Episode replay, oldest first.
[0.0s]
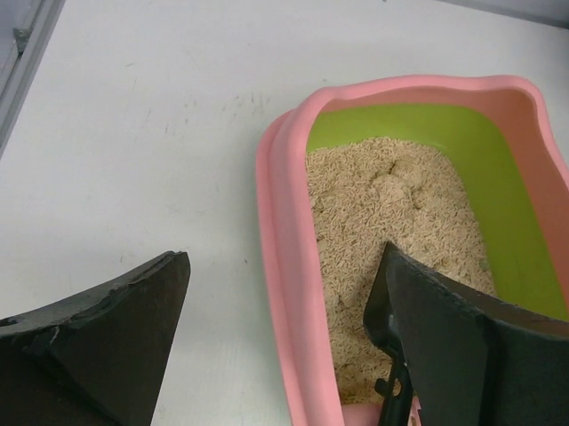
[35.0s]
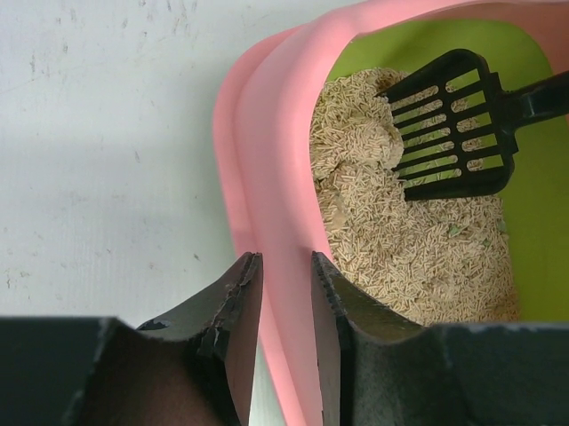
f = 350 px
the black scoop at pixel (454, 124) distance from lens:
25.2cm
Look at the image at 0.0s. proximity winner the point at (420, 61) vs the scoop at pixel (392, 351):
the scoop at pixel (392, 351)
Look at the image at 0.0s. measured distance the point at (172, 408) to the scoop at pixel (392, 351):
22.0cm
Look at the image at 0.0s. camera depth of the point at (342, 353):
35.3cm
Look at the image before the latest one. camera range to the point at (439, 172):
42.3cm
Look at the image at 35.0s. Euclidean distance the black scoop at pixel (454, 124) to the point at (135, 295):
27.2cm
